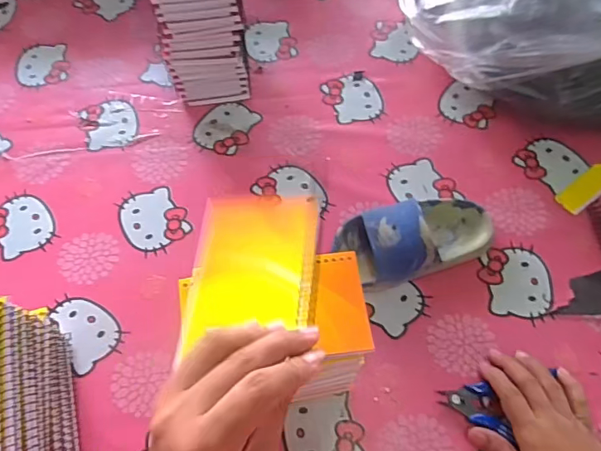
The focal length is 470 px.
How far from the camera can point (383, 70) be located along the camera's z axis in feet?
2.14

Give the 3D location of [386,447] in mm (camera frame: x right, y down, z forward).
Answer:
(79, 205, 439)

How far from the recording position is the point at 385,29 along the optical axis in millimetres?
687

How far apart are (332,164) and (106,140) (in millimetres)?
291

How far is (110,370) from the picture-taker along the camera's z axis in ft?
1.53

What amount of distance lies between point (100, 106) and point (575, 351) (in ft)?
2.06

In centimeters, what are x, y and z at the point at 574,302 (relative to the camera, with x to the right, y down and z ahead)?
(28.5, 8.0, 50.3)

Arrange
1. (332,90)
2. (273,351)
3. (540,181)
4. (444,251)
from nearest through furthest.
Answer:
(273,351)
(444,251)
(540,181)
(332,90)

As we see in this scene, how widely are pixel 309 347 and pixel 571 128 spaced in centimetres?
50.5

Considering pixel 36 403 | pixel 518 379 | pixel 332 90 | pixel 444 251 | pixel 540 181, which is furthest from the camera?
pixel 332 90

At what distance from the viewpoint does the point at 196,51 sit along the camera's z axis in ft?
1.82

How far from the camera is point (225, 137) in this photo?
1.969 ft

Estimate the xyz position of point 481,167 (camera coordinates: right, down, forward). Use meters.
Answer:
(0.219, -0.071, 0.581)

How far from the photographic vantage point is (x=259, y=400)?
0.730ft

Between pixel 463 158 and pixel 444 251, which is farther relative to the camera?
pixel 463 158

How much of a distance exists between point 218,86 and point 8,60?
1.060ft

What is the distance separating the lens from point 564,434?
0.40 meters

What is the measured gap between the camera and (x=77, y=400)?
0.46 meters

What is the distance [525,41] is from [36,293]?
60.7cm

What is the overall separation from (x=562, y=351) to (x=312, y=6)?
0.56 m

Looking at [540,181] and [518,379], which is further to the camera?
[540,181]

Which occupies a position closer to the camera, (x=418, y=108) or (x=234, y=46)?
(x=234, y=46)

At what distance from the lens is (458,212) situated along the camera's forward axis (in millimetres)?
533
